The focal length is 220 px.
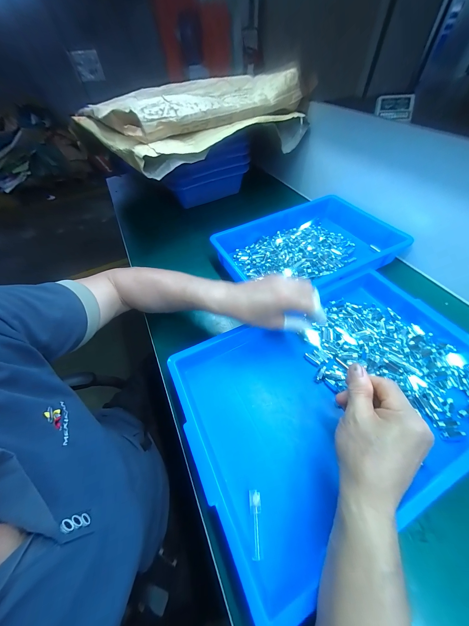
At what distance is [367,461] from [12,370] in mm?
346

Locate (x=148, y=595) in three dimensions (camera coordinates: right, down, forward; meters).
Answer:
(-0.131, 0.427, 0.337)

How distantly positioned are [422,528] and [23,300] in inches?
20.65

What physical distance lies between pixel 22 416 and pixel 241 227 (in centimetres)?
48.1

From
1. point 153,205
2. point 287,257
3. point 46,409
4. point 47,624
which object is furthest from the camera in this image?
point 153,205

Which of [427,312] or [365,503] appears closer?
[365,503]

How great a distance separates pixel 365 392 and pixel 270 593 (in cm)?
21.1

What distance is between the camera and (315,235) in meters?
0.54

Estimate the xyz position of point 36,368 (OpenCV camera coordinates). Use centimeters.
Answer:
(-22.4, 6.2, 24.7)

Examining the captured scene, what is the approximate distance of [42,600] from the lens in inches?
6.16

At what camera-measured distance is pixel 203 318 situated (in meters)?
0.44

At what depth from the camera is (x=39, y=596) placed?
0.512ft

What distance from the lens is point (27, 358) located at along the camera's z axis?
0.24 m

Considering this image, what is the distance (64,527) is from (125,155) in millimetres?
554

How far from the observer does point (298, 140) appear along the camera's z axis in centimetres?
60.1

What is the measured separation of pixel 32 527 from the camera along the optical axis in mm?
172

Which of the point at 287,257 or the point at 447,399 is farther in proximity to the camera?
the point at 287,257

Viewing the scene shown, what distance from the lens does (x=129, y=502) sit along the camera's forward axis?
1.007 ft

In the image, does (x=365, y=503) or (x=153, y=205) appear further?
(x=153, y=205)

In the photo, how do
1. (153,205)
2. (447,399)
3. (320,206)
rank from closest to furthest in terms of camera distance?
1. (447,399)
2. (320,206)
3. (153,205)

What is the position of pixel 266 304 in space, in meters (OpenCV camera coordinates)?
(0.043, -0.012, 0.295)

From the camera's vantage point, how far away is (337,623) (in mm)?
169

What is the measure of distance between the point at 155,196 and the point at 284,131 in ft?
1.57
